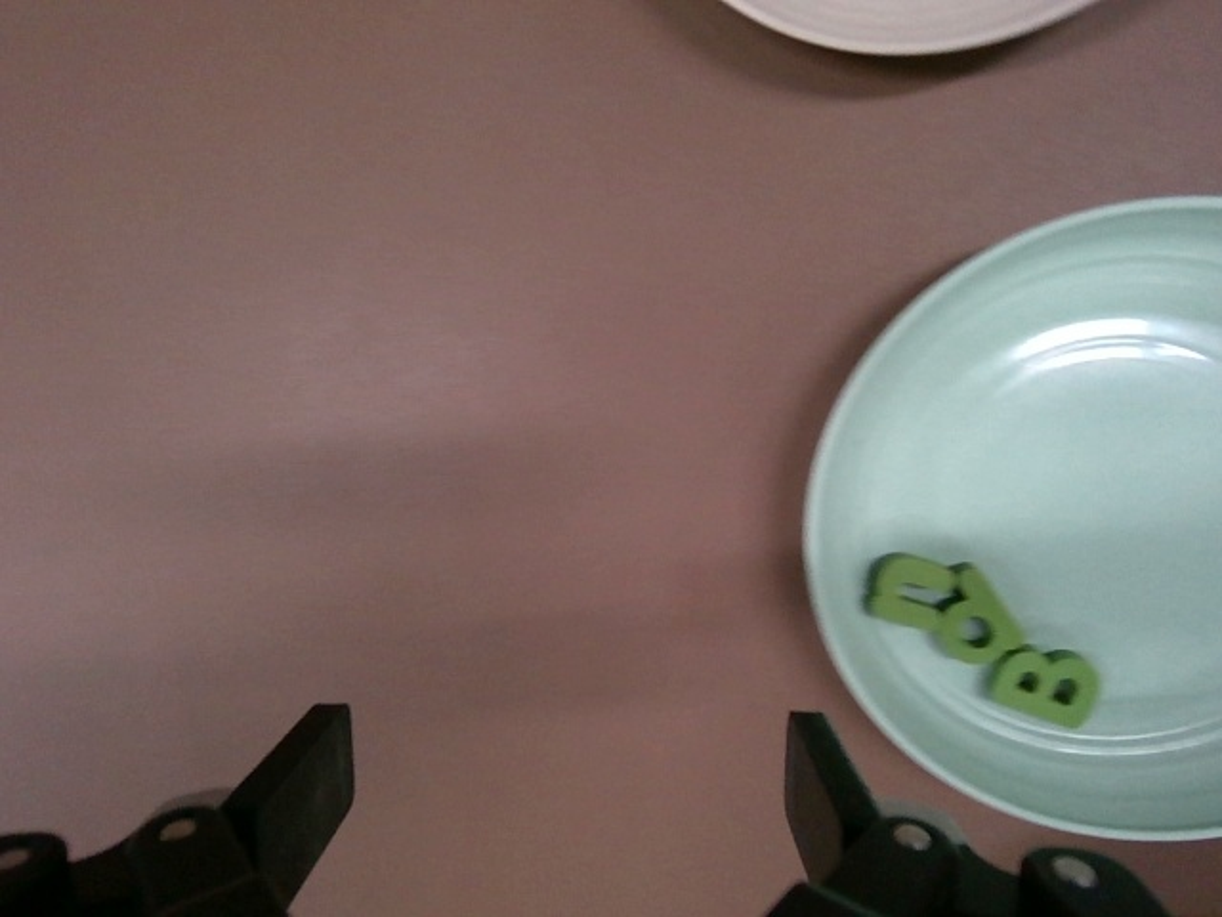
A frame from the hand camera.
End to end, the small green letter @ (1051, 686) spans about 1.3 in.
